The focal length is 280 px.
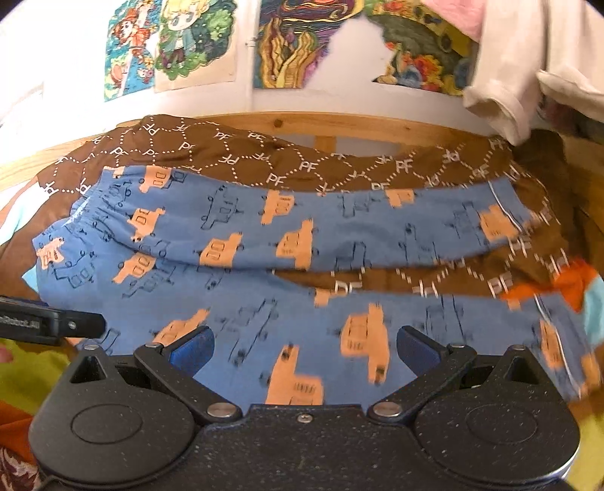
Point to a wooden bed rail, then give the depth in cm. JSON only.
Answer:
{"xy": [339, 125], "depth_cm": 56.2}

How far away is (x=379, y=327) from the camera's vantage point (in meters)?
0.244

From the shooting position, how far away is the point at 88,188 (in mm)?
349

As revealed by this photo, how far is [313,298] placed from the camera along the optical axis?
1.002 feet

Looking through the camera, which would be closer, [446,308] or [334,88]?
[446,308]

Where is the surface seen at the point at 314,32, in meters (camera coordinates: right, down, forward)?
(0.020, -0.549, 0.513)

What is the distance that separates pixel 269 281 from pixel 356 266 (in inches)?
4.03

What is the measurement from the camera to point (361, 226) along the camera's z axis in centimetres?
35.2

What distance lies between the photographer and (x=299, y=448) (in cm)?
4.5

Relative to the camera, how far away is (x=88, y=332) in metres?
0.150

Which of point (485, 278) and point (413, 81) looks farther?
point (413, 81)

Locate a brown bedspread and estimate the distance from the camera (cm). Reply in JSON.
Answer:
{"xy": [226, 150], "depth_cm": 50.6}

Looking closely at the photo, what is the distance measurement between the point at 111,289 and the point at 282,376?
240 millimetres

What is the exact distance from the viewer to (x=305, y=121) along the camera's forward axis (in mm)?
569

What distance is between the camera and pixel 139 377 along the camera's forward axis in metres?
0.073

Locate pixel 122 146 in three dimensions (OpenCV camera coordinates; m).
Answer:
(-0.349, -0.217, 0.420)

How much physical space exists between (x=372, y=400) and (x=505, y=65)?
45.2cm

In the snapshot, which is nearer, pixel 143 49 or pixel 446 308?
pixel 446 308

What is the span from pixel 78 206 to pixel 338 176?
1.538 ft
